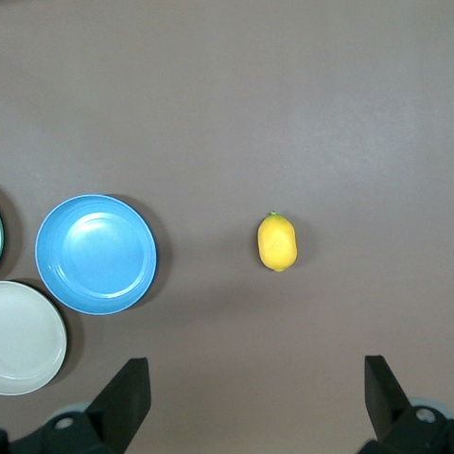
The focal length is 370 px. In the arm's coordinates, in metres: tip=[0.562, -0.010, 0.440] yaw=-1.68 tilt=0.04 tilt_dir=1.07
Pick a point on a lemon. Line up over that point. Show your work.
Lemon: at (276, 238)
Where the gripper would land: (282, 242)
Error right in the picture ≈ -0.009 m
Error up in the picture ≈ 0.005 m
Picture right, in the arm's axes = (cos(yaw), sin(yaw)) = (cos(-1.68), sin(-1.68)) = (-0.109, -0.994)
Picture up, in the arm's axes = (-sin(yaw), cos(yaw)) = (0.994, -0.109)
Move = error right · picture right + error up · picture up = -0.009 · (-0.109, -0.994) + 0.005 · (0.994, -0.109) = (0.006, 0.008) m
New position = tip + move = (0.562, -0.010) + (0.006, 0.008) = (0.568, -0.002) m
Distance to move = √(0.006² + 0.008²) = 0.010 m
Lined up before moving (within 0.02 m)? 0.010 < 0.02, so yes
